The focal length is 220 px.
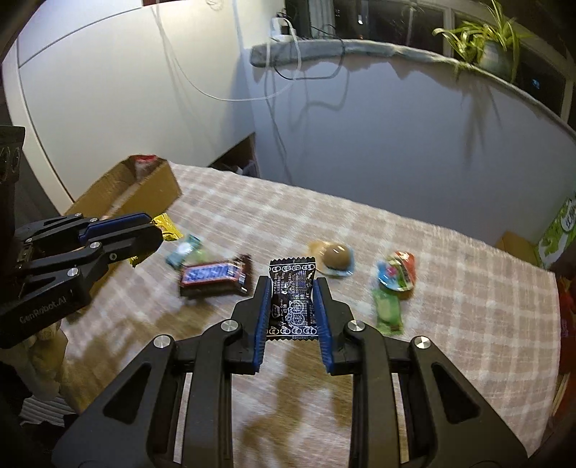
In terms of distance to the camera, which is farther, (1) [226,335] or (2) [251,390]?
(2) [251,390]

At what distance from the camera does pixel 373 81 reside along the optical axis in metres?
0.45

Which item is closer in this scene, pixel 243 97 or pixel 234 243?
pixel 234 243

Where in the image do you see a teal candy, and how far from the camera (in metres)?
(183, 248), 0.238 metres

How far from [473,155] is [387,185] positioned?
300 millimetres

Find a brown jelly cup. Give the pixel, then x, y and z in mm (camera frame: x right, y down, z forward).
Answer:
(336, 257), at (44, 28, 203)

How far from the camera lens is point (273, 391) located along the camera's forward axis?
0.450ft

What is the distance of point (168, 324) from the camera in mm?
180

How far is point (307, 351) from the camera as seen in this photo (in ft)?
0.52

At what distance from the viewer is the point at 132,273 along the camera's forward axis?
0.22 m

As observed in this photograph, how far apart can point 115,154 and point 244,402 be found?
0.51m

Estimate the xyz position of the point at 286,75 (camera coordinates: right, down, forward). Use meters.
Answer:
(-0.009, -0.454, 0.550)

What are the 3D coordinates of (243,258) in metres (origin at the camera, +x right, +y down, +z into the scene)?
(-0.045, 0.031, 0.214)

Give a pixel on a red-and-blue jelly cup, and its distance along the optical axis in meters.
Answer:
(395, 275), 0.177 meters

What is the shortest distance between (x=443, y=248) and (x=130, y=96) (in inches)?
24.35

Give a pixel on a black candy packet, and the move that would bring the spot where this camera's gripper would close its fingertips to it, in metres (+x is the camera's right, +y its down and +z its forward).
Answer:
(293, 302), offset (0.002, 0.004, -0.014)

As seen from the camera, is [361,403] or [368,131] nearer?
[361,403]

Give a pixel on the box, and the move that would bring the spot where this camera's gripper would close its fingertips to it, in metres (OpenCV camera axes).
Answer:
(144, 190), offset (-0.194, -0.085, 0.119)

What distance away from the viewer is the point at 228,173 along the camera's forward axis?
0.34m

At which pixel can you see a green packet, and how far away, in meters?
[387,311], 0.167 meters

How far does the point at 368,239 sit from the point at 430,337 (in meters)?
0.12

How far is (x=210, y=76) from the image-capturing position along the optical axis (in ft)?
1.63

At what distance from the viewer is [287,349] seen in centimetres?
16.1
